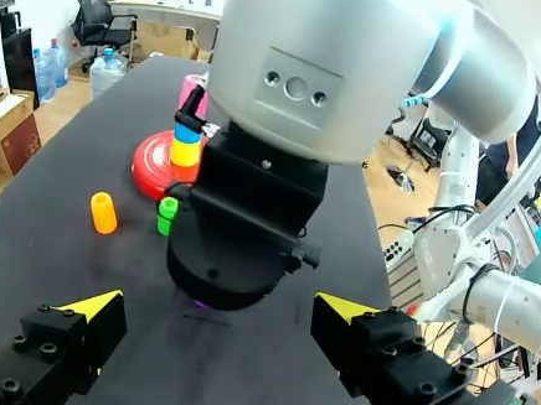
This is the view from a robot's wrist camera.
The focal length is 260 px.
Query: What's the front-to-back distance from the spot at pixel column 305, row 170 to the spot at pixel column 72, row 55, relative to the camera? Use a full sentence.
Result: How much farther the spot at pixel column 72, row 55 is than the spot at pixel column 305, row 170 from the camera: 1793 millimeters.
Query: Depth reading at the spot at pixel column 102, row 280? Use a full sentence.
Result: The spot at pixel column 102, row 280 sits 265 millimeters from the camera.
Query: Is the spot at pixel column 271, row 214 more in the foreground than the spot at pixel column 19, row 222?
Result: yes
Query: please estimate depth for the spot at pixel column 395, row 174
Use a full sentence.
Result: In camera coordinates, the spot at pixel column 395, row 174 has a depth of 2358 millimeters.
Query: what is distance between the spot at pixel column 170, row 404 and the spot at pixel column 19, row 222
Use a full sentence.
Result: The estimated distance from the spot at pixel column 19, row 222 to the spot at pixel column 170, row 404 is 338 millimeters.
